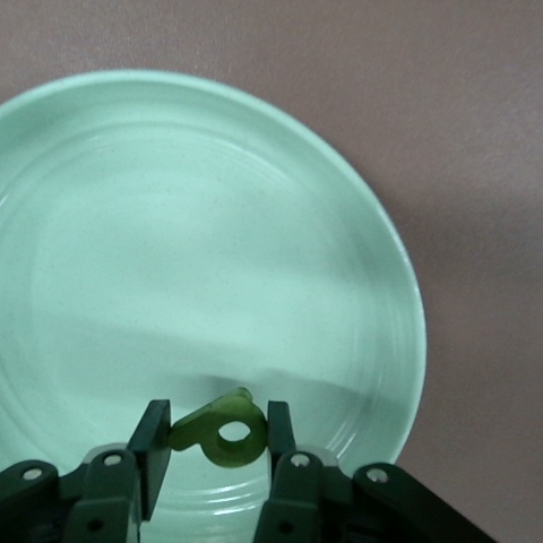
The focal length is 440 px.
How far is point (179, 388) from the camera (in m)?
0.19
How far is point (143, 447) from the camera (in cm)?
12.6
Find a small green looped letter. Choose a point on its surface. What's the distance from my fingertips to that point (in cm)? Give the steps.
Where the fingertips would meet: pixel (217, 442), depth ≈ 16.4 cm
Small green looped letter: pixel (218, 427), depth ≈ 15.6 cm
Forward = object depth - fingertip depth = 15.6 - 16.4 = -0.8 cm
Right of the fingertips ≈ 0.1 cm
Down from the fingertips ≈ -0.9 cm
Straight-line distance = √(forward² + right² + down²) = √((-0.8)² + 0.1² + (-0.9)²) = 1.2 cm
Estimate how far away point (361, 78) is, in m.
0.15
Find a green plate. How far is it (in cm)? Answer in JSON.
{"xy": [49, 225], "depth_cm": 17.6}
